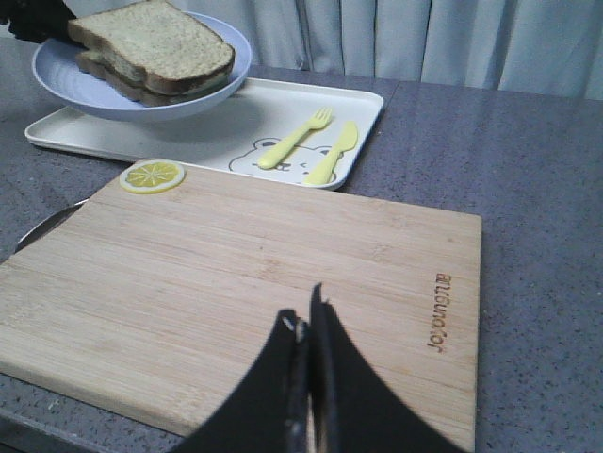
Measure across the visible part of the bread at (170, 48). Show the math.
Actual size ≈ 15.5 cm
Edge pixels: (87, 48), (232, 48)
Size in the image = 232 - 87 = 145 px
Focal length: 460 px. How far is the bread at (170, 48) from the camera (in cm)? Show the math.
Depth = focal length × actual size / size in the image = 460 × 15.5 / 145 = 49.2 cm
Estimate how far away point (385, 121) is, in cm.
58.1
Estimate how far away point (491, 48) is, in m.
0.637
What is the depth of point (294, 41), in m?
0.726
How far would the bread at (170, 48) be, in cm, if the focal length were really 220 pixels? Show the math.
Depth = focal length × actual size / size in the image = 220 × 15.5 / 145 = 23.5 cm
